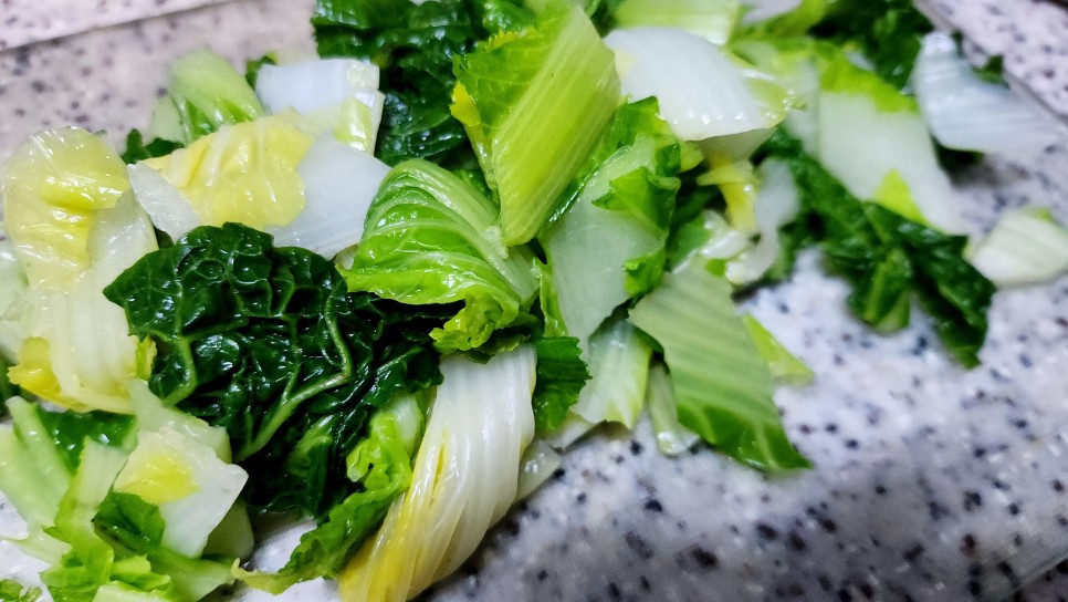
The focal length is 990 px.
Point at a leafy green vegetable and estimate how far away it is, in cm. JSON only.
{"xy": [274, 356], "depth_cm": 17.5}
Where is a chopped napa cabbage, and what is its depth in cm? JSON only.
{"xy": [267, 201], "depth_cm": 18.4}
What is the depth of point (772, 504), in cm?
18.9
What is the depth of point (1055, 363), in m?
0.20
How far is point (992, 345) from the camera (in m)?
0.21
